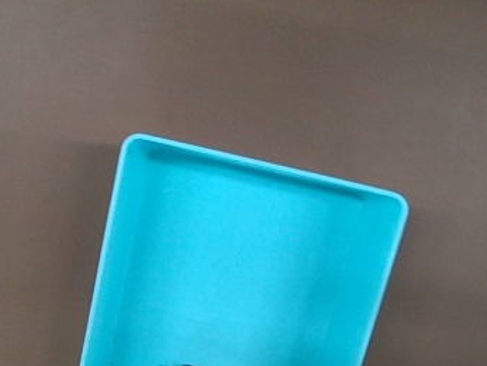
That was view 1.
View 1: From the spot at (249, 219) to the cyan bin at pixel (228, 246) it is 34mm.
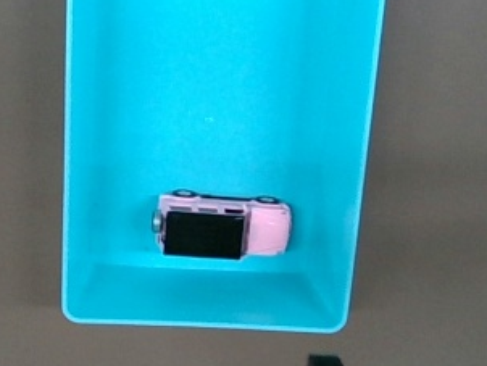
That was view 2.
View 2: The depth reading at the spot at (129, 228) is 605mm.
